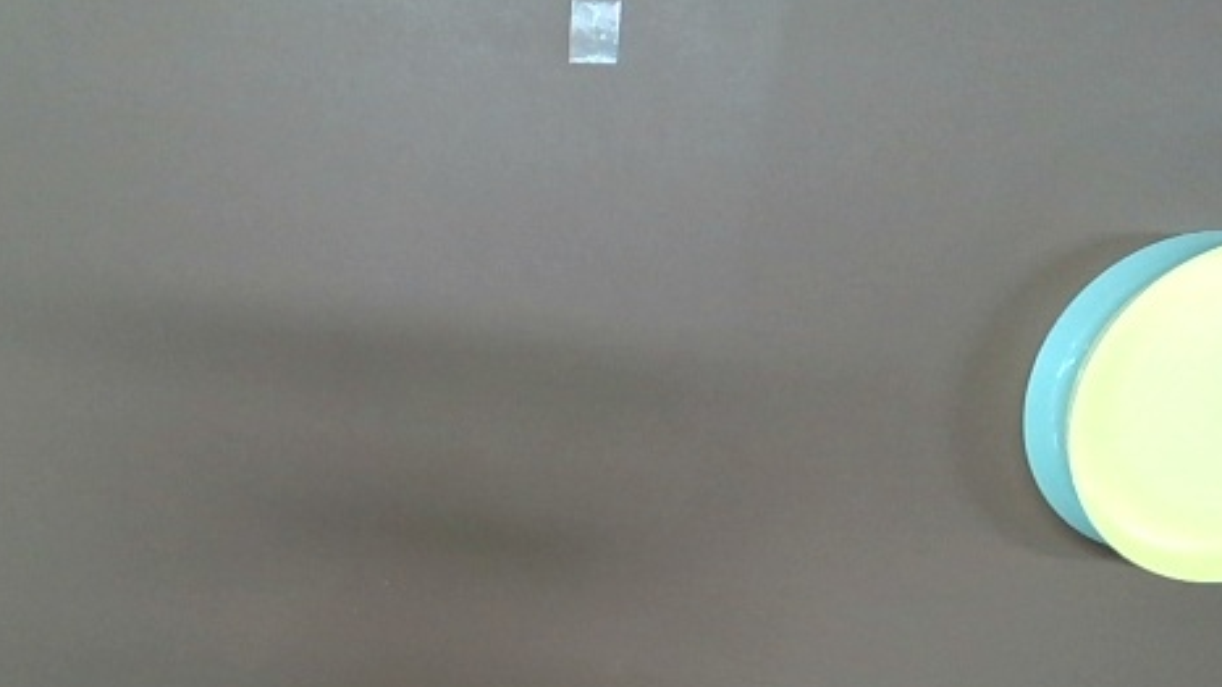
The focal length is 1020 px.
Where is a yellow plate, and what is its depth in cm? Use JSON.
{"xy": [1199, 418], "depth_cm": 50.4}
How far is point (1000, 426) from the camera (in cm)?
55.4
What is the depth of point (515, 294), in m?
0.529
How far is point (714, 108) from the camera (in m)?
0.503
